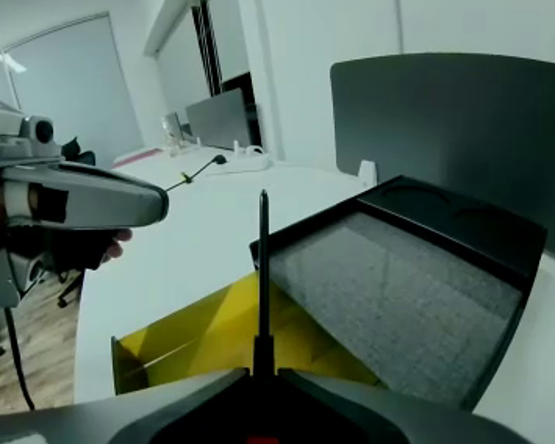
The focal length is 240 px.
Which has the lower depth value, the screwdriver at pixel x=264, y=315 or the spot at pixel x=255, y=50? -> The screwdriver at pixel x=264, y=315
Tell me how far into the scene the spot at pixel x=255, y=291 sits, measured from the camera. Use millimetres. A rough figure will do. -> About 238mm
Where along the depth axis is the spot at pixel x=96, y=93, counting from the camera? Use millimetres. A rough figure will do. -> About 2039mm
